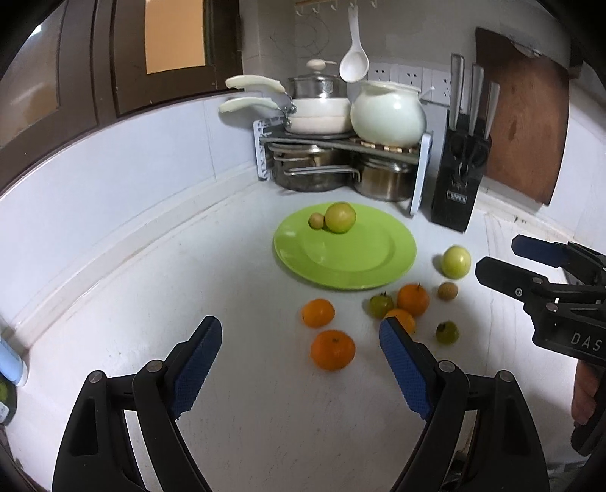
What distance is the pot rack at (378, 151) from the camera at? Tell me briefly.

I'd say 37.9 centimeters.

I want the one farther from the camera, the white ladle at (354, 61) or the point at (239, 71). Tell me briefly.

I'd go with the point at (239, 71).

What's the depth of the green plate at (379, 261) in this frame? Tell me briefly.

Depth: 32.1 centimeters.

how about the small brown fruit at (315, 220), is it farther than 20 centimeters from the camera

Yes.

The black knife block at (460, 189) — depth? Tell me briefly.

34.8 centimeters, roughly.

Which one's further back, the white pot at (388, 115) or the yellow-green fruit at (455, 262)? Tell me briefly.

Farther: the white pot

Please tell me the depth of the point at (296, 261) as seen from the camera. Tell me briefly.

Estimated at 31.6 centimeters.

Kindly provide the distance between the pot rack at (378, 151) and the small brown fruit at (315, 220). Tell me briefly.

Close to 18.0 centimeters.

